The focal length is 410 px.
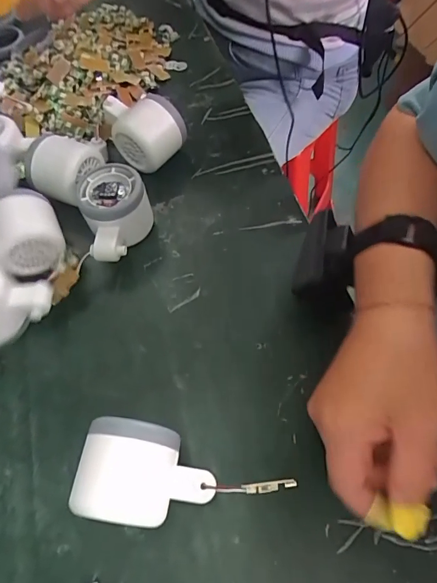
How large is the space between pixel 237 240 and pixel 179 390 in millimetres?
147

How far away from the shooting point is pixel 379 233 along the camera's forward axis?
28.9cm

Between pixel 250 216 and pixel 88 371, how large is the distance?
200 millimetres

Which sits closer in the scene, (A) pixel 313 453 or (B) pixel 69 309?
(A) pixel 313 453

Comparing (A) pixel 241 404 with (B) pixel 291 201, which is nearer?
(A) pixel 241 404

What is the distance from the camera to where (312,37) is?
710mm

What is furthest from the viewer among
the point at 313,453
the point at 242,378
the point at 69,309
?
the point at 69,309

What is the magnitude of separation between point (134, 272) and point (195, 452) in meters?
0.17

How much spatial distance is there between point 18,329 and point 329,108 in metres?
0.68

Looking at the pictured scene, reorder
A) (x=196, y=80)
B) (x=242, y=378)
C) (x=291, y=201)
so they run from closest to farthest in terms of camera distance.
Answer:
(x=242, y=378), (x=291, y=201), (x=196, y=80)

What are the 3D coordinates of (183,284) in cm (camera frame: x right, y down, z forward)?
(-3.1, -0.7, 36.1)

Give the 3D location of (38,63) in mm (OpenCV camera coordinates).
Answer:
(-214, -271, 486)

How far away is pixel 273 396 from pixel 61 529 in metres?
0.17

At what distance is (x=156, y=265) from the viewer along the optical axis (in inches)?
14.66

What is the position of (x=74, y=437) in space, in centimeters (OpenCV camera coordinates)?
(-10.3, 10.5, 29.3)

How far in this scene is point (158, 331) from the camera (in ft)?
1.12

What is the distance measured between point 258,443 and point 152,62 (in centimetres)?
46.3

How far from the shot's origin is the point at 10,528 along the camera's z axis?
0.896 ft

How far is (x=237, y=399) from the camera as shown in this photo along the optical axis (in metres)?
0.30

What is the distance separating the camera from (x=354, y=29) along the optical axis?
28.40 inches

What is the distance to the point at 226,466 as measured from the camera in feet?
0.93

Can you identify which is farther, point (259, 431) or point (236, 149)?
point (236, 149)

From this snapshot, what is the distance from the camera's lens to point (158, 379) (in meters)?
0.32
